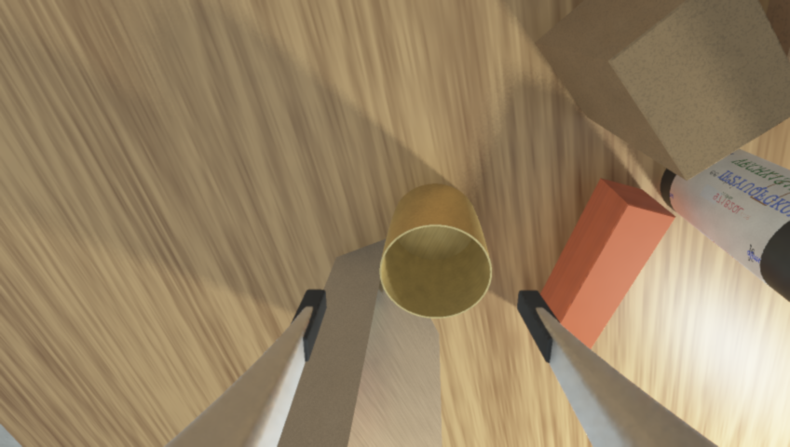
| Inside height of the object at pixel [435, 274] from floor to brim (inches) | 3.0 |
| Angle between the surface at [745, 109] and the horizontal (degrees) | 0 |
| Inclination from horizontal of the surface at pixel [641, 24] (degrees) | 90 |
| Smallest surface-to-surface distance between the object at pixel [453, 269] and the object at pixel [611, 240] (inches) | 3.0 |
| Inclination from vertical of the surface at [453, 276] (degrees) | 2 |
